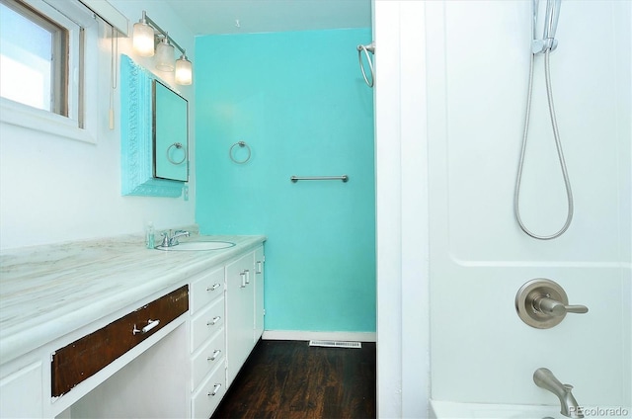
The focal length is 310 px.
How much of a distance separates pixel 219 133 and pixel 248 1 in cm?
92

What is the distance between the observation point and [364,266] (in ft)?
7.58

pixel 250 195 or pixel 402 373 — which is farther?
pixel 250 195

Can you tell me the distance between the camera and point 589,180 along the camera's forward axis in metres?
0.92

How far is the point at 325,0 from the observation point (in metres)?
2.03

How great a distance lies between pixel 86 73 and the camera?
1.38 metres

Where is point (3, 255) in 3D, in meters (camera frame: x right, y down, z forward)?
(-1.03, 0.15, 1.02)

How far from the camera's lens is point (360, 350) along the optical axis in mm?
2205

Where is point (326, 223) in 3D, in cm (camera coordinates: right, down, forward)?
(8, 11, 235)

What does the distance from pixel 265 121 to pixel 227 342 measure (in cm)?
157

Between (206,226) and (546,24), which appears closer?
(546,24)

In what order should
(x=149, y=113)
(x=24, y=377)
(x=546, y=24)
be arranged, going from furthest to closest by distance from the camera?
(x=149, y=113), (x=546, y=24), (x=24, y=377)

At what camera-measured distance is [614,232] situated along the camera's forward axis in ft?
3.00

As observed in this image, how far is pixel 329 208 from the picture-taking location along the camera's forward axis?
2340mm

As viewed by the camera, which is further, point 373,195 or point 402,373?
point 373,195

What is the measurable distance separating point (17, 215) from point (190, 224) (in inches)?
48.2

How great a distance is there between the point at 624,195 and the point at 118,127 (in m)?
2.10

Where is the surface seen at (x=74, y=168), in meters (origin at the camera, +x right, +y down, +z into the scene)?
(-1.04, -0.18, 1.33)

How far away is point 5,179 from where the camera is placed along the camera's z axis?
1.06 m

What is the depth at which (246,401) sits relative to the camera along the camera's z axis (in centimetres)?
164

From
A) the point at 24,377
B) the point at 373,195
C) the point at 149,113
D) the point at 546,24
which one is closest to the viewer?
the point at 24,377

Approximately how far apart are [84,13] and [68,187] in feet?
2.53

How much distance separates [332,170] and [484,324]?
1580 millimetres
